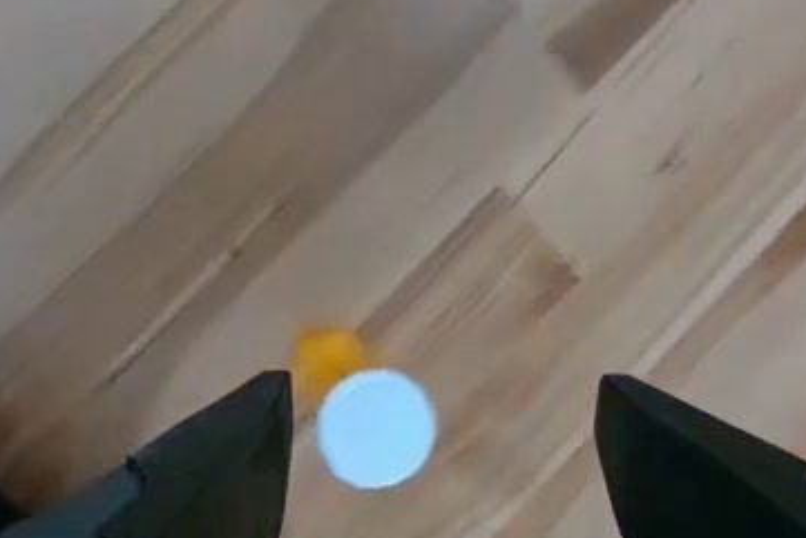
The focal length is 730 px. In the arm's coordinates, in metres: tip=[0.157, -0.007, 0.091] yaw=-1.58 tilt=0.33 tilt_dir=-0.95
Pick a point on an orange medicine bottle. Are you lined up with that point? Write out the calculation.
Orange medicine bottle: at (376, 429)
Going straight down, the gripper lands at: (323, 285)
Error right in the picture ≈ 0.003 m
Error up in the picture ≈ -0.028 m
Picture right, in the arm's axes = (cos(yaw), sin(yaw)) = (cos(-1.58), sin(-1.58)) = (-0.009, -1.000)
Picture up, in the arm's axes = (-sin(yaw), cos(yaw)) = (1.000, -0.009)
Move = error right * picture right + error up * picture up = 0.003 * (-0.009, -1.000) + (-0.028) * (1.000, -0.009) = (-0.028, -0.003) m
New position = tip + move = (0.157, -0.007) + (-0.028, -0.003) = (0.129, -0.010) m
Distance to move = sqrt((-0.028)^2 + (-0.003)^2) = 0.028 m
Lined up (within 0.02 m)? 0.028 >= 0.02, so no
